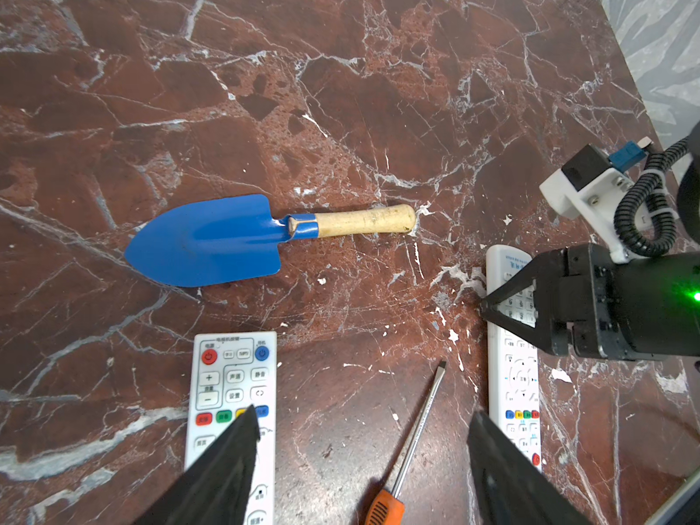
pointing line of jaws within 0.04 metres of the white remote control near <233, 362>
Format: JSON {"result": false}
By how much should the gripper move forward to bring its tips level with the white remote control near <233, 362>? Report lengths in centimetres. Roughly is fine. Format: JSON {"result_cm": 8}
